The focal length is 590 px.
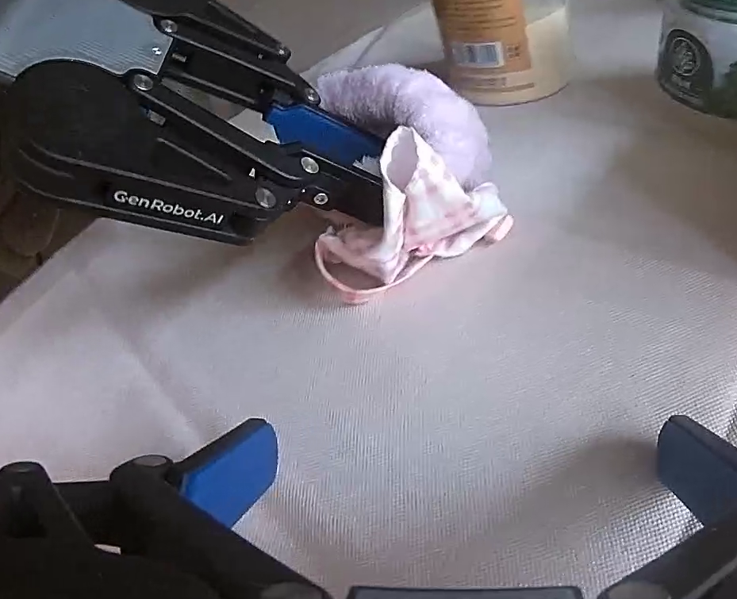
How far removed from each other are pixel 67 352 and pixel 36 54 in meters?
0.158

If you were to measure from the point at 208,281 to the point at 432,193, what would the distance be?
0.401ft

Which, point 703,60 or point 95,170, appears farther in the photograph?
point 703,60

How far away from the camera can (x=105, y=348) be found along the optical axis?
0.852ft

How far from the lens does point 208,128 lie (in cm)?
17.9

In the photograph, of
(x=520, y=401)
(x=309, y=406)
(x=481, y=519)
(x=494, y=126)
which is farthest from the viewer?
(x=494, y=126)

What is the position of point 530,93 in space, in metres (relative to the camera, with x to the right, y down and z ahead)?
(0.083, -0.110, 0.291)

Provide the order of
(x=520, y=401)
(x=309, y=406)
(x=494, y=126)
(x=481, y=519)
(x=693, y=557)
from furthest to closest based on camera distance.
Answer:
(x=494, y=126) → (x=309, y=406) → (x=520, y=401) → (x=481, y=519) → (x=693, y=557)

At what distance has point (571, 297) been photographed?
19.5cm

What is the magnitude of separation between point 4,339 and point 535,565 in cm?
30.6

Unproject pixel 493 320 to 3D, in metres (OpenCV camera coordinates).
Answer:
(0.042, 0.007, 0.199)

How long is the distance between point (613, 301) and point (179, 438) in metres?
0.162

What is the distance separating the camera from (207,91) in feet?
0.691

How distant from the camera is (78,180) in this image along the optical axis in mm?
154

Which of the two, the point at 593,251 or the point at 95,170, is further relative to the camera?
the point at 593,251

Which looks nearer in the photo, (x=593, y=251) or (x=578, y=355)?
(x=578, y=355)

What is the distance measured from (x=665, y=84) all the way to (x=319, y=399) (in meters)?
0.203

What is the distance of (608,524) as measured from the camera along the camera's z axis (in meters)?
0.137

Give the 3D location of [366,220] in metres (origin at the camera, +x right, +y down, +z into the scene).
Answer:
(-0.001, -0.029, 0.218)

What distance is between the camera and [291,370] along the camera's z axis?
0.213 m

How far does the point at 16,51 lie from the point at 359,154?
13.3cm

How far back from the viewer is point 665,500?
135mm

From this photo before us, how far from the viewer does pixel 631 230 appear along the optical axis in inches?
8.17
